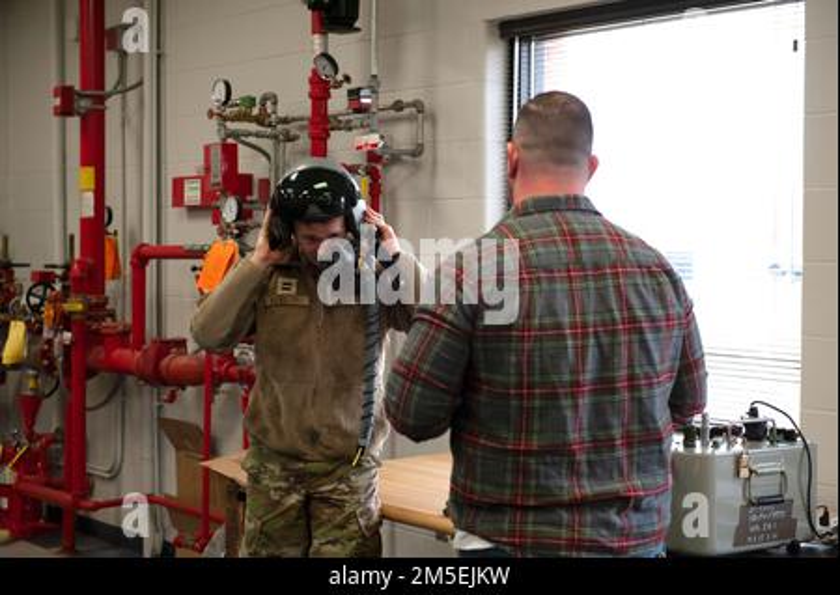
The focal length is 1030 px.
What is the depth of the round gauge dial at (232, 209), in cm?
403.9
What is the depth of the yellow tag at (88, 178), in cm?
461.7
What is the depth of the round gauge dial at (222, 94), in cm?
402.0
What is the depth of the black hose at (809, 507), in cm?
255.5
